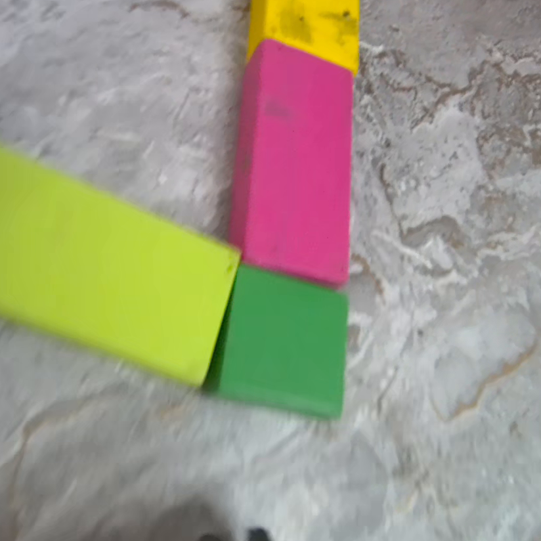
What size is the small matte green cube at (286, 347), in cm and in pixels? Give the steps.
True span ≈ 2.8 cm
Edges: (271, 405), (304, 282)
Span in pixels = √((304 - 271)² + (405 - 282)²) = 127 px
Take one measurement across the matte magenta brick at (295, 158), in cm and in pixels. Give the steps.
True span ≈ 5.8 cm
Edges: (287, 273), (304, 51)
Span in pixels = √((304 - 287)² + (273 - 51)²) = 223 px
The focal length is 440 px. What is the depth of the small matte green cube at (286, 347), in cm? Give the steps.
Distance = focal length × true span / span in pixels = 440 × 2.8 / 127 = 9.7 cm
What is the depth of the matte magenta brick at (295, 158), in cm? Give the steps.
Distance = focal length × true span / span in pixels = 440 × 5.8 / 223 = 11.4 cm
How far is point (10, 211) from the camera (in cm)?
8.5
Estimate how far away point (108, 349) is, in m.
0.087
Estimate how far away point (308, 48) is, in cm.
11.9
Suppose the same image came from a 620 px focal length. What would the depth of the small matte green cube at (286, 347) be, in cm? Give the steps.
Distance = focal length × true span / span in pixels = 620 × 2.8 / 127 = 13.7 cm
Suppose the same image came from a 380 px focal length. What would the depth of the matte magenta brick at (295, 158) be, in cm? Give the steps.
Distance = focal length × true span / span in pixels = 380 × 5.8 / 223 = 9.9 cm
